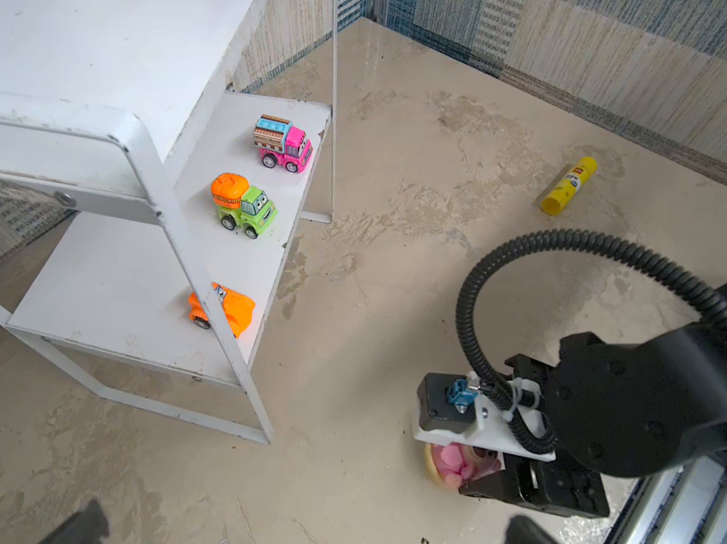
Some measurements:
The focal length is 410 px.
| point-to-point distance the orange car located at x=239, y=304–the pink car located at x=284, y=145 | 0.148m |
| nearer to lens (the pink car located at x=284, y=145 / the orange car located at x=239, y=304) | the orange car |
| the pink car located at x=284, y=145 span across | 0.052m |
